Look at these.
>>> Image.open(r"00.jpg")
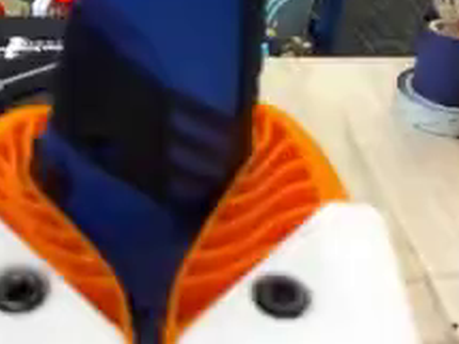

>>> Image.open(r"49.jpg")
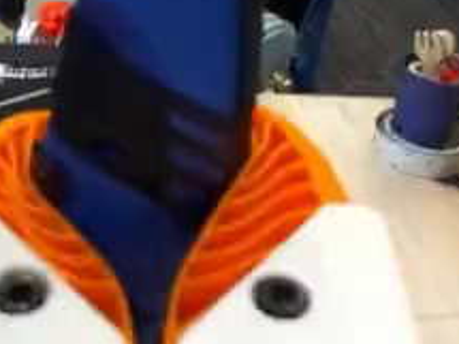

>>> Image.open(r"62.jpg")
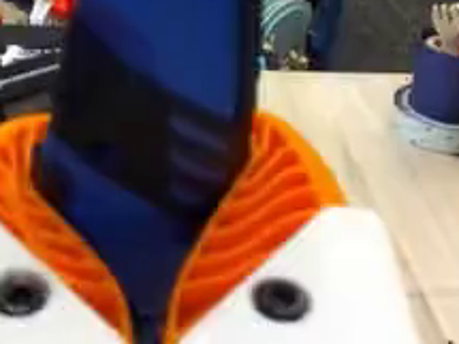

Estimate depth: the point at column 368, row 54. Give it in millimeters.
2808 millimeters
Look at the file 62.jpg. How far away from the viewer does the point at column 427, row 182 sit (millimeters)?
811 millimeters
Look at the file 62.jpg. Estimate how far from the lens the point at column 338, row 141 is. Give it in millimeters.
856 millimeters
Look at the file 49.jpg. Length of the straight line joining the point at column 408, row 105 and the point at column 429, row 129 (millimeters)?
32 millimeters
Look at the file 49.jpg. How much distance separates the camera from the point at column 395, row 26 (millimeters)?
3278 millimeters
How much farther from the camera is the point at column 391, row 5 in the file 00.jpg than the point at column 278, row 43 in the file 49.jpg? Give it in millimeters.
1796 millimeters
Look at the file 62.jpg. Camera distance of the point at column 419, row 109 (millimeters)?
843 millimeters
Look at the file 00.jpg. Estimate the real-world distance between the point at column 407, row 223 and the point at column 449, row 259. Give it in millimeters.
51 millimeters
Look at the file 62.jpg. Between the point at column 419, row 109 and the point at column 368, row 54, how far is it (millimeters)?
2016 millimeters
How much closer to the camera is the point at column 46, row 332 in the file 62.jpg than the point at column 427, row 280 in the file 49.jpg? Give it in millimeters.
622 millimeters
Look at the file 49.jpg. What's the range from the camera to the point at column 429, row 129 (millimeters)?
838 millimeters
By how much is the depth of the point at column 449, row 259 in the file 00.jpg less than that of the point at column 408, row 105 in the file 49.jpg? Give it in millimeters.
135 millimeters
